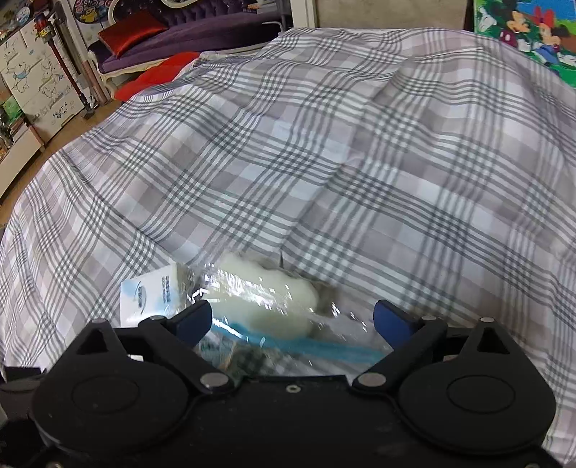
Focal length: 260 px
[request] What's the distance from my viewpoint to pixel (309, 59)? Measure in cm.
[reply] 38.2 cm
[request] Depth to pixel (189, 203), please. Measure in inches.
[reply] 11.5 in
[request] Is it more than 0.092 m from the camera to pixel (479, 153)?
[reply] yes
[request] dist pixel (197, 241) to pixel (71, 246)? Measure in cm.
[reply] 20.0 cm
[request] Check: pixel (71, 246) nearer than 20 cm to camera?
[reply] no
